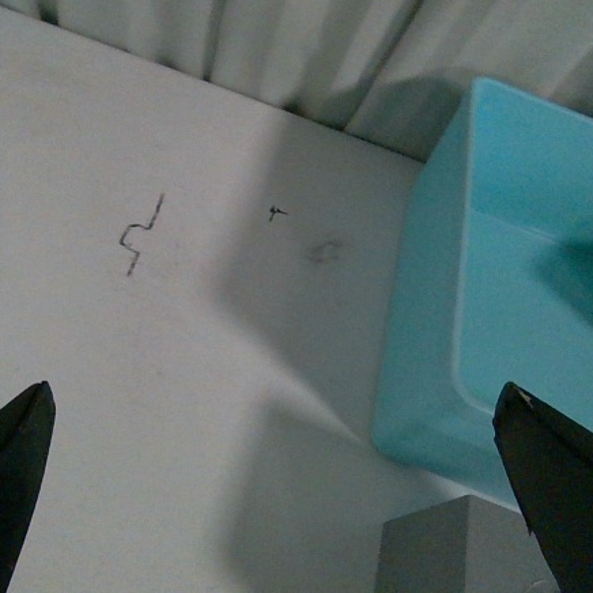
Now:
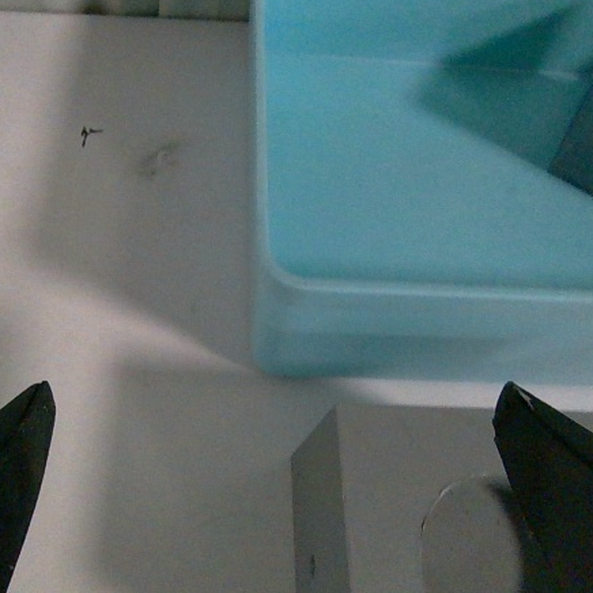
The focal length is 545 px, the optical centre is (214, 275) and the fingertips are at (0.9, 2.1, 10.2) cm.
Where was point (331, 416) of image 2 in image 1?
[459, 503]
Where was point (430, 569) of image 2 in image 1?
out of view
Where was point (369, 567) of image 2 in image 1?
out of view
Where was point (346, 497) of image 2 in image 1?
[466, 563]
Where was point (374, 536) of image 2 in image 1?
out of view
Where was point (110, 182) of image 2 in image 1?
[286, 258]
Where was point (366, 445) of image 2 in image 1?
[486, 532]
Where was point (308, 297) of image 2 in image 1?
[473, 413]
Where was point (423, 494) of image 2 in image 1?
[520, 580]
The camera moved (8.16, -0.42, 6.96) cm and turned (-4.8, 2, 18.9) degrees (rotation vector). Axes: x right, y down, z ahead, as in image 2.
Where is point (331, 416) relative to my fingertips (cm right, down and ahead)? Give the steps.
In image 1: (459, 503)
Lens distortion: small
Corrected for the turn = (459, 503) rotated by (4.8, -2, -18.9) degrees = (482, 365)
Parallax in x = 482 − 331 = 151 px
Pixels from centre = 482 − 214 = 268 px
Depth = (focal length × move right − pixels from centre × move ahead) / parallax = (545 × 8.16 − 268 × 6.96) / 151 = (4447.2 − 1865.28) / 151 = 2581.92 / 151 = 17.1 cm
Right of the camera = (x − centre x) × depth / focal length = (331 − 214) × 17.1 / 545 = 3.7 cm
Down from the camera = (y − centre y) × depth / focal length = (416 − 275) × 17.1 / 545 = 4.4 cm
From the fingertips = (right, down, depth) − fingertips = (3.7, 4.4, 17.1) − (0.9, 2.1, 10.2) = (2.8, 2.3, 6.9) cm
Between the fingers? no
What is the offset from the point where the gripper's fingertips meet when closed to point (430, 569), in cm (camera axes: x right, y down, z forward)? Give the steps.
In image 1: out of view, so can't triangulate
Depth by eye ≈ 14.1 cm
Right of the camera = (x − centre x) × depth / focal length = (430 − 214) × 14.1 / 545 = 5.6 cm
Down from the camera = (y − centre y) × depth / focal length = (569 − 275) × 14.1 / 545 = 7.6 cm
From the fingertips = (right, down, depth) − fingertips = (5.6, 7.6, 14.1) − (0.9, 2.1, 10.2) = (4.7, 5.5, 3.9) cm
Between the fingers? no
